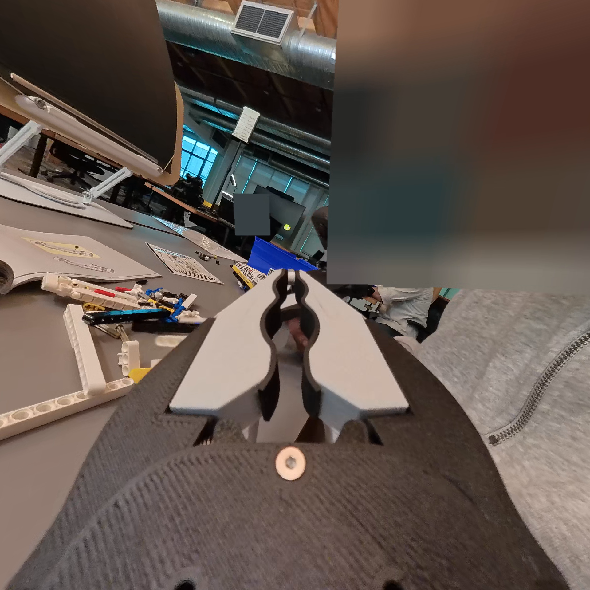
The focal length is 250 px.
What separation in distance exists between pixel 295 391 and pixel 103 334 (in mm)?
180

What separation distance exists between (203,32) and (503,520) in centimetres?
464.6

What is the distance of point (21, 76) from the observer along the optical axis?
0.315m

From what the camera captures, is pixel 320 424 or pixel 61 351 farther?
pixel 320 424

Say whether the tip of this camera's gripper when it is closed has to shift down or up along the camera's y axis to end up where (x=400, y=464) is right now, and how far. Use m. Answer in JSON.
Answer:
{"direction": "down", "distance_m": 0.049}

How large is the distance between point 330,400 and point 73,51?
23.34 inches

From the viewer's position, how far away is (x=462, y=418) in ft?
0.205

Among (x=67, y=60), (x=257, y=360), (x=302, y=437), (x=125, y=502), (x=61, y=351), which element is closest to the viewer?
(x=125, y=502)

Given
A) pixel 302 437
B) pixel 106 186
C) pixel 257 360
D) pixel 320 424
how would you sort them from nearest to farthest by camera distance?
pixel 257 360 → pixel 302 437 → pixel 320 424 → pixel 106 186

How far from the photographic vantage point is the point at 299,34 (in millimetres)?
2574

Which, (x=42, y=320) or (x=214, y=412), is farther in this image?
(x=42, y=320)

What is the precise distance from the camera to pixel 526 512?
0.456ft

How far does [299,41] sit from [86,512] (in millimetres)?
3684

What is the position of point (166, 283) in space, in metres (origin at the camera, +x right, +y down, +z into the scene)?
(-0.185, -0.016, 0.357)

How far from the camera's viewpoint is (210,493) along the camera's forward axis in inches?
1.81

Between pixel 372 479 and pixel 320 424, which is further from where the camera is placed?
pixel 320 424

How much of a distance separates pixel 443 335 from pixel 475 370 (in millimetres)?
59

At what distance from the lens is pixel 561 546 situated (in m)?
0.117

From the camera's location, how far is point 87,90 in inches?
15.09

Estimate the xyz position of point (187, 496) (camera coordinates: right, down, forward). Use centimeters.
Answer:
(-2.0, 3.7, 4.6)

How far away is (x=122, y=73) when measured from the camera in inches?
17.13

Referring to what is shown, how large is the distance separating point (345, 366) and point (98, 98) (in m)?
0.574

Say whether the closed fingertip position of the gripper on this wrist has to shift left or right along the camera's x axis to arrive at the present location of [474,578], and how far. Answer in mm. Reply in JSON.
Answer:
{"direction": "right", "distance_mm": 27}

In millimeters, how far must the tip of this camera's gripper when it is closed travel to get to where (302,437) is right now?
147

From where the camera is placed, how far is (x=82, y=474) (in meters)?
0.052

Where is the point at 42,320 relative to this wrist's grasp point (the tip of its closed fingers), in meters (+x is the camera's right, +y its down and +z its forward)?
(-0.184, 0.033, 0.027)

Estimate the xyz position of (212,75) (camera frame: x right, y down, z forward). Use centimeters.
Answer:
(-165.6, -442.9, 498.6)
